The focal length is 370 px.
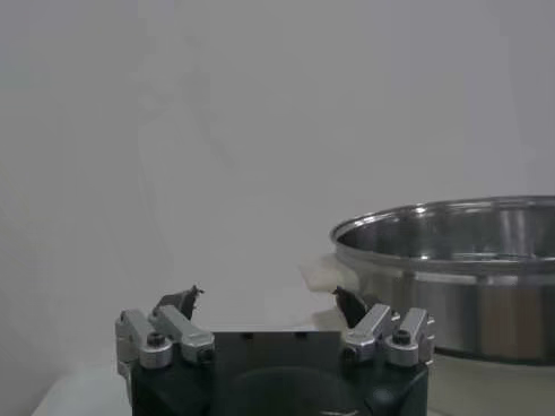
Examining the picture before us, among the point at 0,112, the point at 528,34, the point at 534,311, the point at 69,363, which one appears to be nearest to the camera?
the point at 534,311

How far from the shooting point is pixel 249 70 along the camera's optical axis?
632 mm

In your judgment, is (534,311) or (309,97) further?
(309,97)

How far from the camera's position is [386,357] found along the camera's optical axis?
15.3 centimetres

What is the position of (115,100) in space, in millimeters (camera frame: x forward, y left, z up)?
(590, 265, 177)

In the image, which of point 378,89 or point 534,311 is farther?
point 378,89

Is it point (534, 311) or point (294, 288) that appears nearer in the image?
point (534, 311)

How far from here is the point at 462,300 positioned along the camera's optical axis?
281 mm

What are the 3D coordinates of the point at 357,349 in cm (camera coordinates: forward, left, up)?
(14.9, -3.1, -5.6)

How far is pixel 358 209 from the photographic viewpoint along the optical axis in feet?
2.32

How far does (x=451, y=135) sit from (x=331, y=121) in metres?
0.23

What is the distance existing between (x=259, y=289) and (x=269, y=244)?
8.7 centimetres

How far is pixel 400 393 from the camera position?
0.426 ft

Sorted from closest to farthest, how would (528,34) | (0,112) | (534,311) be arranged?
(534,311) → (0,112) → (528,34)

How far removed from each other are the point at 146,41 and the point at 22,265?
1.397ft

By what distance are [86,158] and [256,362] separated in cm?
56.1

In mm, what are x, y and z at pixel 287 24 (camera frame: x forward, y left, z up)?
(635, -16, 312)

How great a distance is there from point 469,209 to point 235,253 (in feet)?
1.23

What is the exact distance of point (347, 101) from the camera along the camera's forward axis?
0.67m

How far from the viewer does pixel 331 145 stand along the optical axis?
678mm

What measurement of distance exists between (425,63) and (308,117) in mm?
235

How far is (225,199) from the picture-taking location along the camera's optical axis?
65.3 centimetres

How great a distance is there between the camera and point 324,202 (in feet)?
2.27
